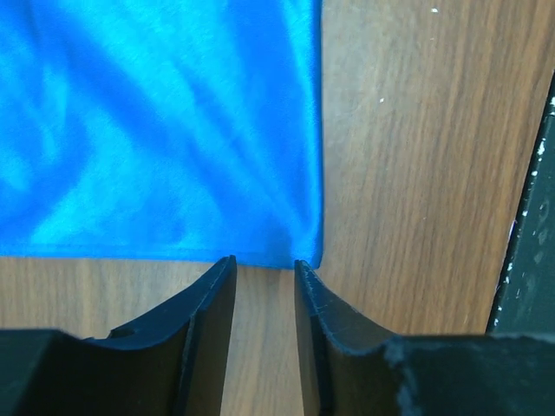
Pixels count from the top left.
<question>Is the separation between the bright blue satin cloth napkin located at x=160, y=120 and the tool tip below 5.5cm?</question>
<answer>Nope.</answer>
